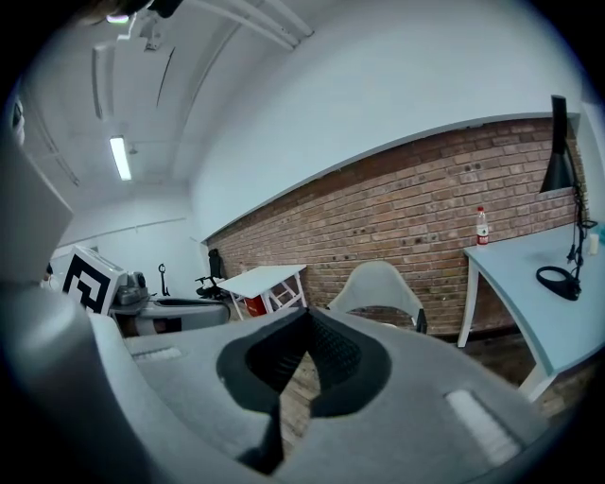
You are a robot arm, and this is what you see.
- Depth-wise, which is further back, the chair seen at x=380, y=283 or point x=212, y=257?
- point x=212, y=257
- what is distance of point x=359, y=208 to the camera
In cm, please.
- roughly 93.1 centimeters
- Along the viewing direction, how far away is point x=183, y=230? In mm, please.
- roughly 2915 millimeters
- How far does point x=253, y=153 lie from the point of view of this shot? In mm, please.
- roughly 1251 millimeters
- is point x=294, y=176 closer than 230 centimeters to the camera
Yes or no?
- yes
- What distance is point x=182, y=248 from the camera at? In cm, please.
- roughly 285.1 centimeters
